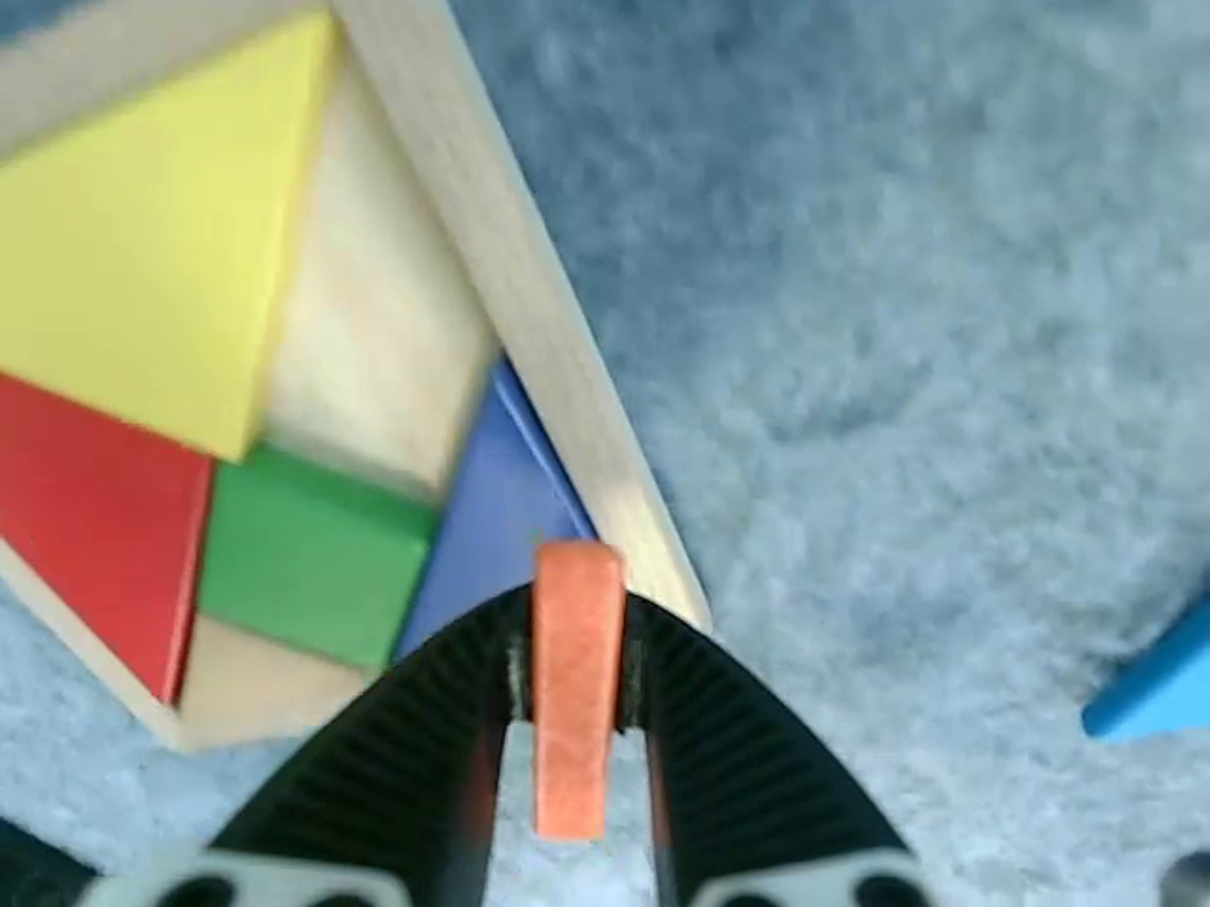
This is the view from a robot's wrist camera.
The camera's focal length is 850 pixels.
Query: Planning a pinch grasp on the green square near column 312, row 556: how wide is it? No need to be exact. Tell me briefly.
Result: I'd put it at 35 mm.
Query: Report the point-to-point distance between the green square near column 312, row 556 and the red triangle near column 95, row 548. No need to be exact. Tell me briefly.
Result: Close to 40 mm.
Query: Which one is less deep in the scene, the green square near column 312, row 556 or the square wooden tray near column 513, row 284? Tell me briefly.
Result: The square wooden tray is closest.
